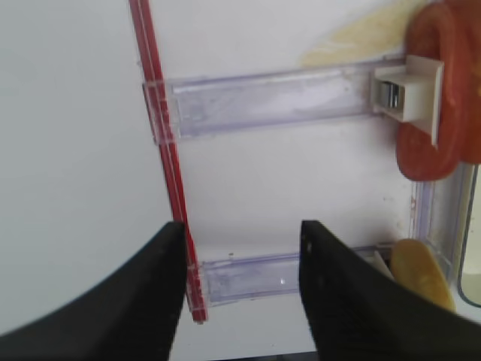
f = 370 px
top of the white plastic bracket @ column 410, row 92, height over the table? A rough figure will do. 5 cm
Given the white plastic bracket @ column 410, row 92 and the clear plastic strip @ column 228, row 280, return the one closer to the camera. the white plastic bracket
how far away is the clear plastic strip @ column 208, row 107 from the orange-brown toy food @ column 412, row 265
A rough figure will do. 15 cm
